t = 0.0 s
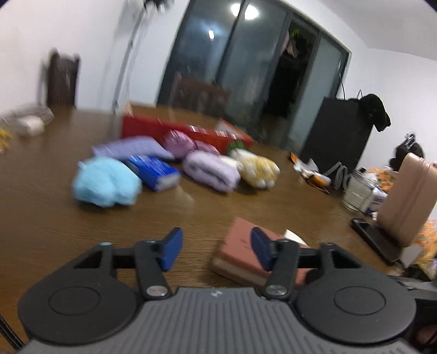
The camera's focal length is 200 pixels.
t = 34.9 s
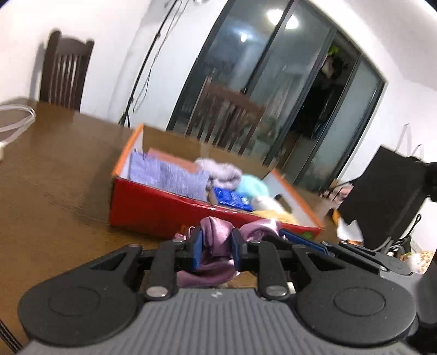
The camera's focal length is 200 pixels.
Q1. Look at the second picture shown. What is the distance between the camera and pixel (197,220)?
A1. That's 23.6 cm.

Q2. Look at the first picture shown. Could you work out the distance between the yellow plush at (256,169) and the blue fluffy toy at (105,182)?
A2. That's roughly 26.0 cm.

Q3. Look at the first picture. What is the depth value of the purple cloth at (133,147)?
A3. 32.8 cm from the camera.

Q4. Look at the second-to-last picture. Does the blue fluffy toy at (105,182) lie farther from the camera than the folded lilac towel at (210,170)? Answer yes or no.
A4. No

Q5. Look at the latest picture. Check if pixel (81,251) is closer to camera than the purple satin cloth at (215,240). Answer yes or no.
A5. No

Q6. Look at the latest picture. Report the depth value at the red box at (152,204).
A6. Depth: 21.3 cm.

